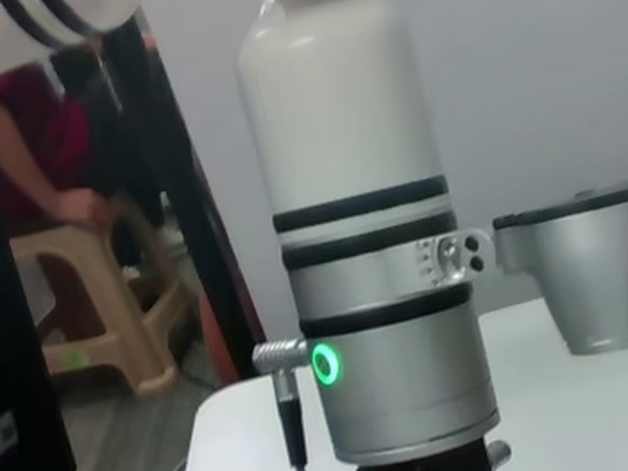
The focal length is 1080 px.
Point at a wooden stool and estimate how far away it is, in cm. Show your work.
Position in the image: (133, 342)
Edges: (79, 229), (144, 392)
Size in pixels = √((144 − 79)² + (392 − 229)²) = 175 px
Actual size ≈ 43.6 cm
Distance = focal length × actual size / size in pixels = 1080 × 43.6 / 175 = 269.1 cm
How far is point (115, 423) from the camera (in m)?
2.58
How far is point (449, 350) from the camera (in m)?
0.35
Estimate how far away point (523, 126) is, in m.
0.86
